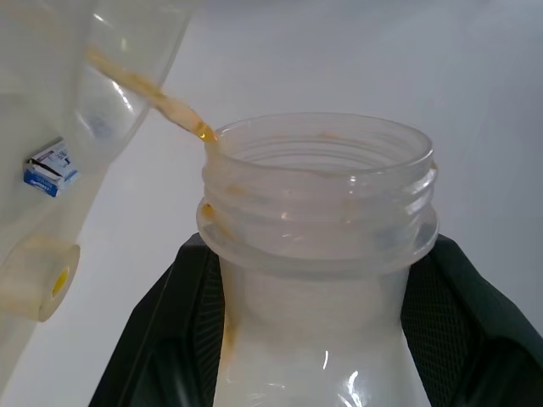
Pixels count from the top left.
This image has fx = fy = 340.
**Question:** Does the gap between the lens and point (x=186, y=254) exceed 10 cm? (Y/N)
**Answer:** N

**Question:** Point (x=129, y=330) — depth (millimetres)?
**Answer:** Depth: 62 mm.

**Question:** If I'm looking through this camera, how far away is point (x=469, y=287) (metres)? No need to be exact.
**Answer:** Depth: 0.06 m.

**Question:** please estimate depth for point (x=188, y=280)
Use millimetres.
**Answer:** The camera is 68 mm from point (x=188, y=280).

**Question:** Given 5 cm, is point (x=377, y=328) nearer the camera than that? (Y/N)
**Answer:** N

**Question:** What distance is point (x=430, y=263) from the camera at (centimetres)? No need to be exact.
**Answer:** Approximately 7 cm.

